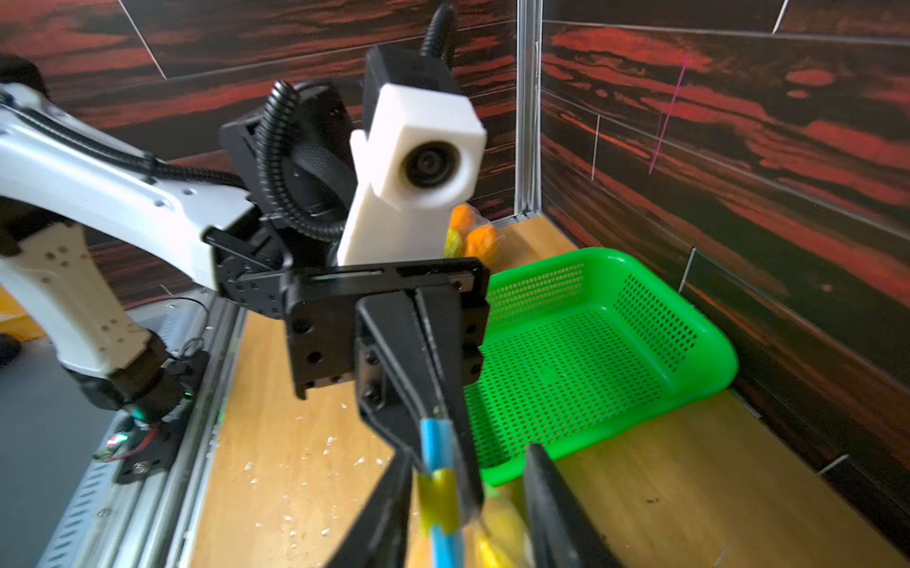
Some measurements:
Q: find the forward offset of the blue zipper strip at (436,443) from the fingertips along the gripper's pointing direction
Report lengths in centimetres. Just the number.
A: 0.7
